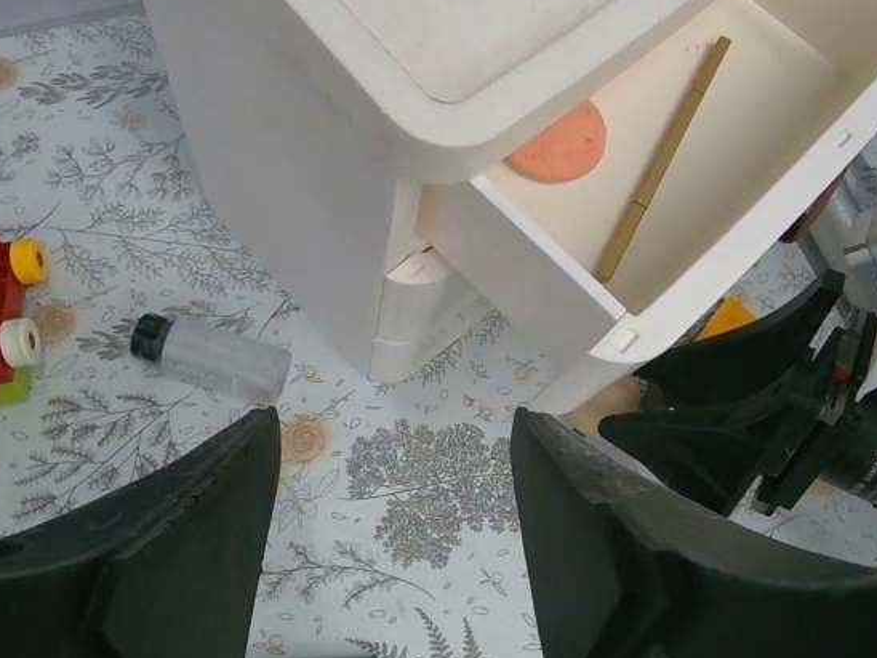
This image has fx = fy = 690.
1. In this gripper-camera shot, is the white plastic drawer at (842,21) positioned within 200 mm of the fingertips, measured point to point? Answer in JSON.
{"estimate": false}
2. Answer right or left: where is the salmon-pink disc relative to the white plastic drawer at (842,21) in the photo? Answer in JSON.
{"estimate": "left"}
3. Which vertical direction in the image is the white plastic drawer at (842,21) from the salmon-pink disc? Answer up or down. Answer in JSON.
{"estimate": "up"}
